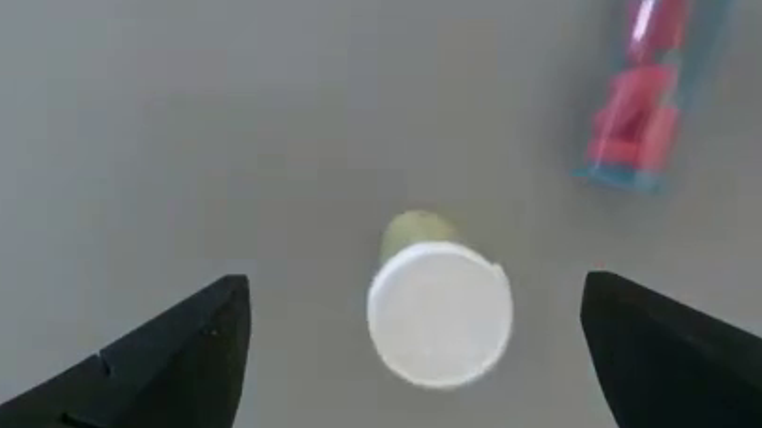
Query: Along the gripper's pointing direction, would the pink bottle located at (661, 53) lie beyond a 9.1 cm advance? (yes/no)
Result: no
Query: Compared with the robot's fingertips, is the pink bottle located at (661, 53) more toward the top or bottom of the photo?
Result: top
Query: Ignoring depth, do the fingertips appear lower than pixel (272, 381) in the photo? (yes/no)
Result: no
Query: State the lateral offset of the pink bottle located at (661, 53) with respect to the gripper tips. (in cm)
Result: right by 5.6 cm
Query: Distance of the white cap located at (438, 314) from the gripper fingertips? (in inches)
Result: roughly 0.3 in
